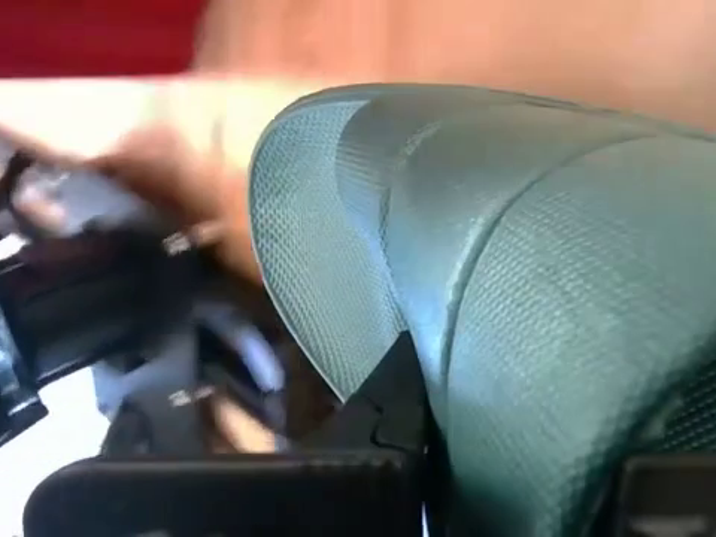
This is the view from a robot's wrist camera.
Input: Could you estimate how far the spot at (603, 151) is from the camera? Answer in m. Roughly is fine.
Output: 0.07
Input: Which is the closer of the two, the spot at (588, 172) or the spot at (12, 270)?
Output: spot at (588, 172)
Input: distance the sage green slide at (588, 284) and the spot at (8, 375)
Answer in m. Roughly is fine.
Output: 0.23
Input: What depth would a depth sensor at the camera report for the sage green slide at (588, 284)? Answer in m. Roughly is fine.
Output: 0.06
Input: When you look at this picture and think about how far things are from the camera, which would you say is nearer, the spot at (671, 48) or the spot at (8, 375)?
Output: spot at (671, 48)
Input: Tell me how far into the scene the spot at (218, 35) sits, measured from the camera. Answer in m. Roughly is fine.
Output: 0.21
